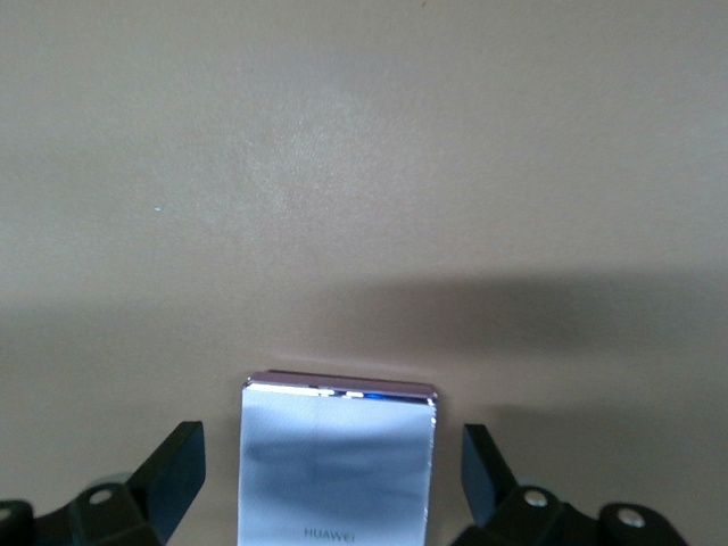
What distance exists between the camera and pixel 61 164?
188 mm

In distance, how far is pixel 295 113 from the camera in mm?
174

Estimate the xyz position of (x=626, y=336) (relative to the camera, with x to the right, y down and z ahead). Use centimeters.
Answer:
(9.8, 2.3, 16.5)

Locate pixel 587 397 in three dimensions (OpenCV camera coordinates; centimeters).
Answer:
(8.5, 4.7, 16.8)

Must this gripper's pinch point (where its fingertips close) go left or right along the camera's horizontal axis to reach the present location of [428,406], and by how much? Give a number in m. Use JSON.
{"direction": "right", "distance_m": 0.034}

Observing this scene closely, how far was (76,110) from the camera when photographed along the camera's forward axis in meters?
0.18

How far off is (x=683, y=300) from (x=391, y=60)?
141mm

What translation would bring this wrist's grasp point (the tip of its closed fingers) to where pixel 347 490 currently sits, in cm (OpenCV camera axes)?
(0.3, 2.5, 0.8)

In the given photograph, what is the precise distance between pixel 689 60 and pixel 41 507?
326mm

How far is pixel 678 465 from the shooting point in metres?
0.17

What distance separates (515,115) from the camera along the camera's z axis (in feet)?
0.54

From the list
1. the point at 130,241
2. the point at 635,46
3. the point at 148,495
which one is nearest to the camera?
the point at 148,495

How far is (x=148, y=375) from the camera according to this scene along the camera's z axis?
19.1 cm

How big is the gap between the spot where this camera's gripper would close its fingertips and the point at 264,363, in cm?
4.4

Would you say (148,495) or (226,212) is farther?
(226,212)

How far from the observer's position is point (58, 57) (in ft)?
0.60

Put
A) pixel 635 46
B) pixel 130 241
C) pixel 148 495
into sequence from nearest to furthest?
pixel 148 495
pixel 635 46
pixel 130 241

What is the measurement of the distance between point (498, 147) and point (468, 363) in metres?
0.08

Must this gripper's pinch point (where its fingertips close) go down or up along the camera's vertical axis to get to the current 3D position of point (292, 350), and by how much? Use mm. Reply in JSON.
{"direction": "up", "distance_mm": 28}

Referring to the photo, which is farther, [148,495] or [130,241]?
[130,241]

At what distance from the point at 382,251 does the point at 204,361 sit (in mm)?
89

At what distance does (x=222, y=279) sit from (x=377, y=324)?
67 millimetres

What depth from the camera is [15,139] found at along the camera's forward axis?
0.621 ft

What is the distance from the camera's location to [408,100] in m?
0.17

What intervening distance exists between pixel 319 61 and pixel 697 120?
141 mm

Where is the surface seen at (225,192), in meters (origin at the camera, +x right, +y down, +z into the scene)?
(-0.058, -0.034, 0.180)

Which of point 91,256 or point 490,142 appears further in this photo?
point 91,256
